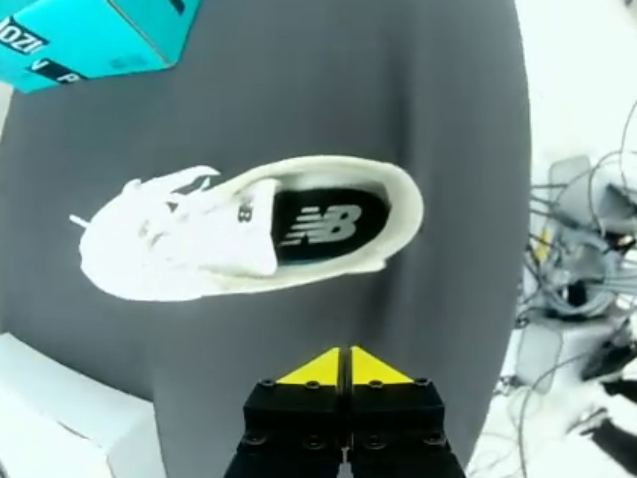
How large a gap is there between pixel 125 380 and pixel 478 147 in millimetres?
447

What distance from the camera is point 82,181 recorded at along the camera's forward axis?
0.278 m

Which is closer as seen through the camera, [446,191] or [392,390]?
[392,390]

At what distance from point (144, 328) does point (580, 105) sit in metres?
1.641

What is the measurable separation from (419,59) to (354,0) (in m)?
0.098

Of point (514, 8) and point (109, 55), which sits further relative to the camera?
point (514, 8)

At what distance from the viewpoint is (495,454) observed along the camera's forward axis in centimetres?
106.9

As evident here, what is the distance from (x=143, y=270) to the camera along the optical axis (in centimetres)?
20.4

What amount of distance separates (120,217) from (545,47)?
161.3 cm

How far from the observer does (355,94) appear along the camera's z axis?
0.273 metres

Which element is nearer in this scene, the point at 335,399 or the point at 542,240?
the point at 335,399

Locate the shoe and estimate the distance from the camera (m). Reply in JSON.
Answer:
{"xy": [240, 231], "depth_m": 0.177}

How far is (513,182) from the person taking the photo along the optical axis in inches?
10.85

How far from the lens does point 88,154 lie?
277mm

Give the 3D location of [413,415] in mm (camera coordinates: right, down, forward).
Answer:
(24, 46, 72)

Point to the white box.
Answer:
[52,454]

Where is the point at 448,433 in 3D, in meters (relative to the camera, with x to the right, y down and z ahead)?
(0.138, 0.218, 0.287)

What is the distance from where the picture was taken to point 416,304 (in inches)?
11.04

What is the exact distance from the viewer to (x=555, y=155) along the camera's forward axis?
0.964 m
